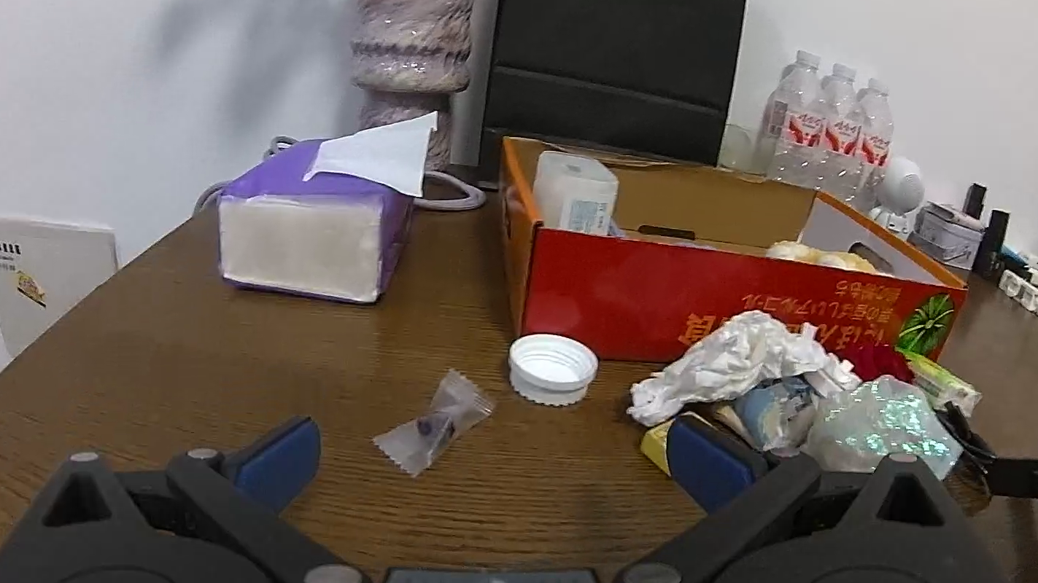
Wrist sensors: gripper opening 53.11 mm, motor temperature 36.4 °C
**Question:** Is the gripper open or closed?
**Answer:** It is open.

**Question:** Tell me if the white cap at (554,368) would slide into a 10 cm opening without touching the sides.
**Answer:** yes

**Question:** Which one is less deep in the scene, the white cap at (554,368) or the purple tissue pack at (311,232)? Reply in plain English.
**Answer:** Looks like the white cap.

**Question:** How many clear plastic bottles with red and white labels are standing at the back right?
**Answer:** Three bottles.

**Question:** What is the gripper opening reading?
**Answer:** The gripper opening reading is 53.11 mm.

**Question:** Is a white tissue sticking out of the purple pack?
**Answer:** Yes, a white tissue is sticking out of the top of the purple pack.

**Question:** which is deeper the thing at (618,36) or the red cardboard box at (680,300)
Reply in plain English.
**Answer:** the thing at (618,36)

